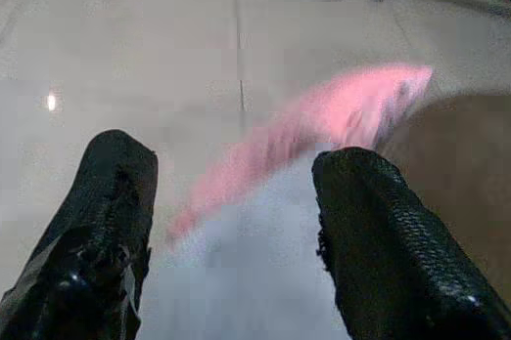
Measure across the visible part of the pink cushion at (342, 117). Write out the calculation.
True size ≈ 37.0 cm
Endpoints: (196, 185), (430, 77)
Size in the image = √((430 − 196)² + (185 − 77)²) = 258 px
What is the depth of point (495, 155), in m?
0.361
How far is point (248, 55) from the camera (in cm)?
103.1
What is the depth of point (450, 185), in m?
0.333
